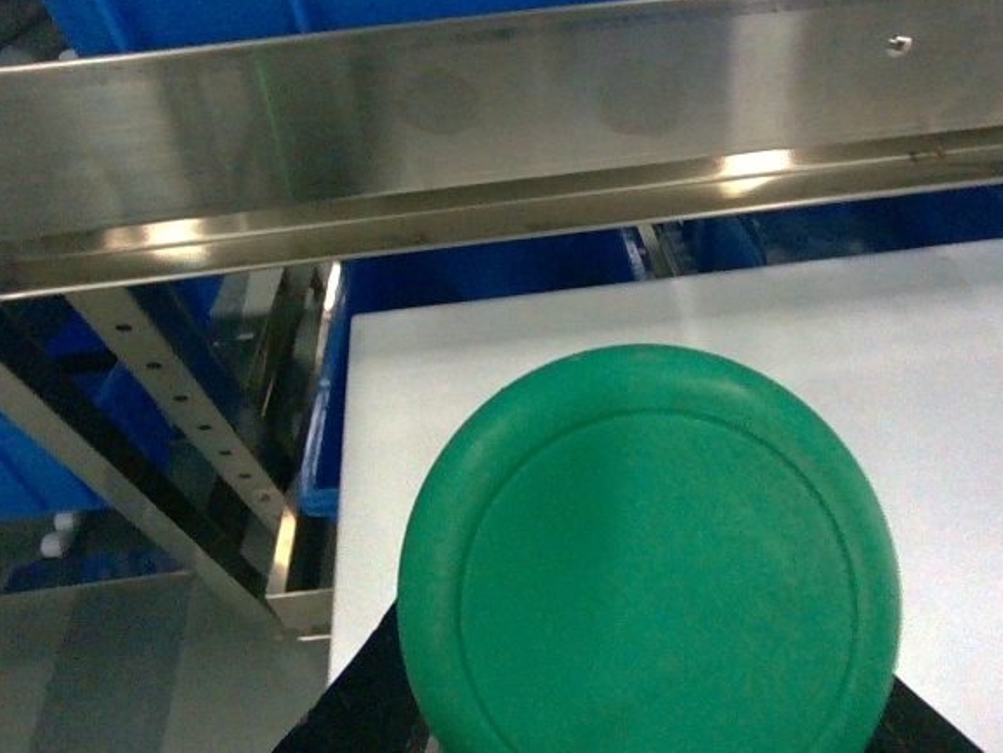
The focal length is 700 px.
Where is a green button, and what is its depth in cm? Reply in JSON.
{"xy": [651, 554], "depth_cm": 6.4}
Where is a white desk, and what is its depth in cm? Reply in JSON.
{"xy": [934, 372], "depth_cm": 36.5}
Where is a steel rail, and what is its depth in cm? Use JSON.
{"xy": [485, 113], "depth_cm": 26.3}
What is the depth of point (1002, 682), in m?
0.276
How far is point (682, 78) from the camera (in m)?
0.261
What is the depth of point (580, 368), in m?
0.063
